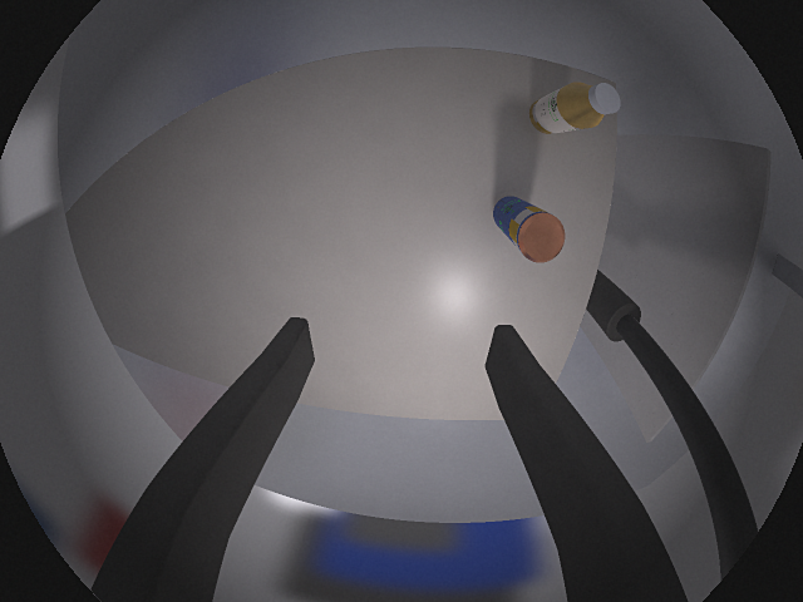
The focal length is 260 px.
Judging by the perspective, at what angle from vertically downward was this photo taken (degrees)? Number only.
30

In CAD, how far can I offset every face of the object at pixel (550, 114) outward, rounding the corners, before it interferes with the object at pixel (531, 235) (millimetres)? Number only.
106

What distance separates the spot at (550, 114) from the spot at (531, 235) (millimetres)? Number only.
156

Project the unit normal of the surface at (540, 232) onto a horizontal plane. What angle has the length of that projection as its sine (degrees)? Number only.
0

